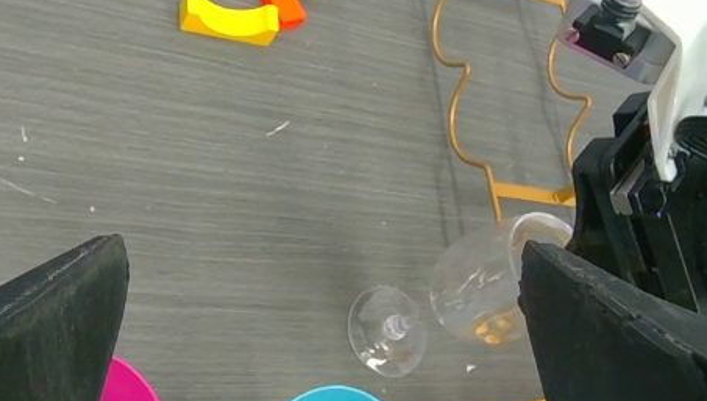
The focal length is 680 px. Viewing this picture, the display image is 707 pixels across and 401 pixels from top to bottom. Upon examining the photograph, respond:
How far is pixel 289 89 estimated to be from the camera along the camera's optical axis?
1.821 feet

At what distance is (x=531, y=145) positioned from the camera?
0.670m

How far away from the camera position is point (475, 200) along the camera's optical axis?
60.8 cm

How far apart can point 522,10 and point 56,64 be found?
501 millimetres

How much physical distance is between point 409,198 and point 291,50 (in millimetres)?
162

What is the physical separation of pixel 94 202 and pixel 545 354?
375 millimetres

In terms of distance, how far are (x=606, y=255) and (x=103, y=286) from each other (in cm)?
20.1

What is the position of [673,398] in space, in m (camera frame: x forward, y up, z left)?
(0.086, -0.025, -0.040)

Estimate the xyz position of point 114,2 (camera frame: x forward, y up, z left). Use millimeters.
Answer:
(506, 153, 184)

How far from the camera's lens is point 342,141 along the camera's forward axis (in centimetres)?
56.1

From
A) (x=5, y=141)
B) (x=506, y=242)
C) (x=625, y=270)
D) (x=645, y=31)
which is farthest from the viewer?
(x=5, y=141)

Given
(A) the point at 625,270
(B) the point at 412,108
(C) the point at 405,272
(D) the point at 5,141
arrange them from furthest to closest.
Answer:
(B) the point at 412,108, (C) the point at 405,272, (D) the point at 5,141, (A) the point at 625,270

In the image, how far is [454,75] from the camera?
0.657 m

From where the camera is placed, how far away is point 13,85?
1.462ft

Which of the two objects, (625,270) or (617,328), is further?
(625,270)

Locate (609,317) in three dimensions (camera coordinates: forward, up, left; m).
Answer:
(0.104, -0.018, -0.039)

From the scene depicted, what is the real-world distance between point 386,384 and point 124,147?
25.4 cm

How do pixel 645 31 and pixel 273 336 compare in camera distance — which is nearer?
pixel 645 31

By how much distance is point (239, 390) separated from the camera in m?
0.446

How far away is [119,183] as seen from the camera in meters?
0.457

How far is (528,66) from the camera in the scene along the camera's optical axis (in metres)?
0.715

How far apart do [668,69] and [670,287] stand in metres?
0.081
